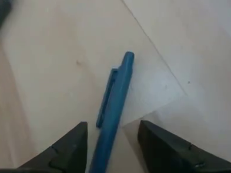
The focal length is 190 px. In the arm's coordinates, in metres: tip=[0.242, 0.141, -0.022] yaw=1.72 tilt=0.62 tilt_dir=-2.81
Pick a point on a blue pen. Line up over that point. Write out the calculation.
Blue pen: at (110, 118)
Where the gripper would land: (115, 127)
Offset right in the picture ~ -0.002 m
Offset up in the picture ~ 0.005 m
Picture right, in the arm's axes = (cos(yaw), sin(yaw)) = (cos(1.72), sin(1.72)) = (-0.149, 0.989)
Picture up, in the arm's axes = (-sin(yaw), cos(yaw)) = (-0.989, -0.149)
Move = offset right * picture right + offset up * picture up = -0.002 * (-0.149, 0.989) + 0.005 * (-0.989, -0.149) = (-0.005, -0.003) m
Target = tip + move = (0.242, 0.141) + (-0.005, -0.003) = (0.237, 0.138) m
Distance to move = sqrt((-0.005)**2 + (-0.003)**2) = 0.006 m
Lined up before the move (within 0.02 m)? 0.006 < 0.02, so yes
